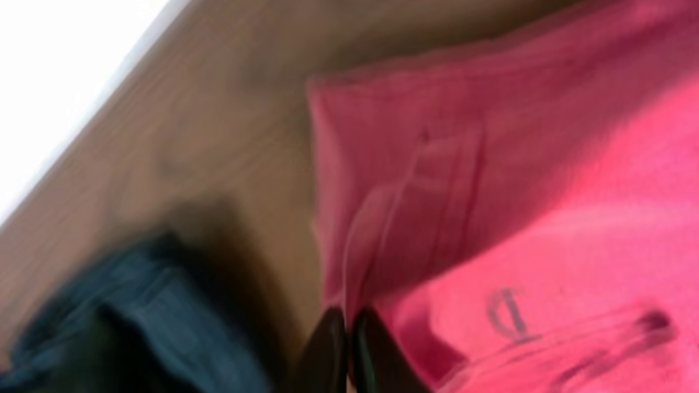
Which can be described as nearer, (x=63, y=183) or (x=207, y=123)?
(x=207, y=123)

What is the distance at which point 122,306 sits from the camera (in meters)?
0.24

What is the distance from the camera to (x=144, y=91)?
12.60 inches

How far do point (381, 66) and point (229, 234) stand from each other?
0.18 meters

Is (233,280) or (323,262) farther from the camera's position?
(233,280)

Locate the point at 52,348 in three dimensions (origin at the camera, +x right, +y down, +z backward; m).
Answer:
(-0.217, 0.111, -0.259)

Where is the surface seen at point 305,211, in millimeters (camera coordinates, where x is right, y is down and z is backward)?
(-33, 11, -269)

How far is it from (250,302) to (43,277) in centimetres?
25.1

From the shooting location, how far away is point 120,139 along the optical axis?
0.33 m

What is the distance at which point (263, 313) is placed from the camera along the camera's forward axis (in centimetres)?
28.1

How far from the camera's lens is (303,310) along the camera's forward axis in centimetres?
27.0

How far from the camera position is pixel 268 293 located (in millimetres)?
280

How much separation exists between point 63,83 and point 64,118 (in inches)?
1.69

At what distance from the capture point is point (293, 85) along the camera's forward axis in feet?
0.89

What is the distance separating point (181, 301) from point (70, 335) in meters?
0.12

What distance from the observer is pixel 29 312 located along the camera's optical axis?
0.37m

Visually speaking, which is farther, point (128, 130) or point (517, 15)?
point (128, 130)
